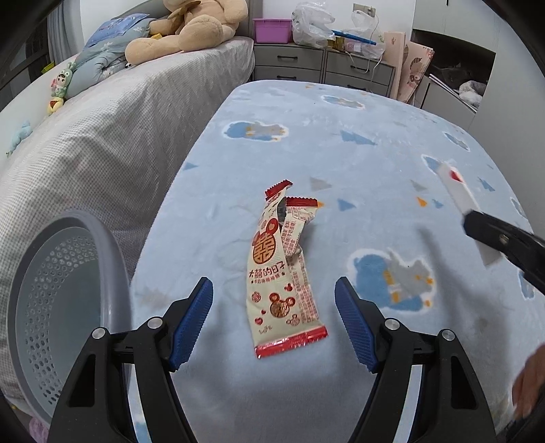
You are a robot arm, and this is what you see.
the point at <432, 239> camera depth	6.6 inches
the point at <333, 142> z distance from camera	9.7 inches
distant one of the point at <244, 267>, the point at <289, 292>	the point at <244, 267>
